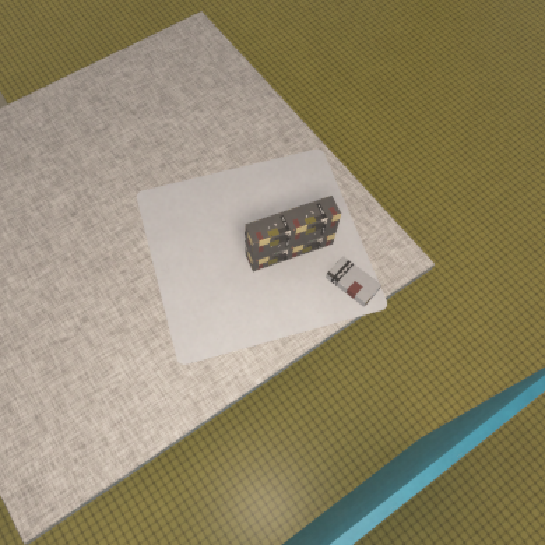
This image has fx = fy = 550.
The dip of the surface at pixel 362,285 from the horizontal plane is 0 deg.
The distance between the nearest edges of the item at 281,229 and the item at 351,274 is 4.3 cm.
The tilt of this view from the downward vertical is 26 deg.
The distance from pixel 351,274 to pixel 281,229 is 19.1 cm.
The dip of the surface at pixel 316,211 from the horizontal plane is 0 deg.
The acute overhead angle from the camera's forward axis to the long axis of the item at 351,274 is 54 deg.
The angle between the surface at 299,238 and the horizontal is 90 deg.
